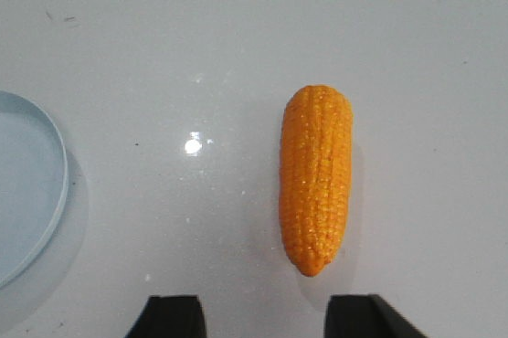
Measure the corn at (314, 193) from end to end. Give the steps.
Real size ≈ 13.2 cm
Opposite edges: (312, 276), (317, 85)
Apparent size = √((317 − 312)² + (276 − 85)²) = 191 px
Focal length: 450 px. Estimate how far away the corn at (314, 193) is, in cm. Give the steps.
Distance from the camera = focal length × real size ÷ apparent size = 450 × 13.2 ÷ 191 = 31.1 cm
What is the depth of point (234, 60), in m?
0.385
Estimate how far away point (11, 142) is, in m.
0.370
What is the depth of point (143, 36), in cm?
40.4
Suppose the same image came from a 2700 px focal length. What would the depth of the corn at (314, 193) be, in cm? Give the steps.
Distance from the camera = focal length × real size ÷ apparent size = 2700 × 13.2 ÷ 191 = 186.6 cm
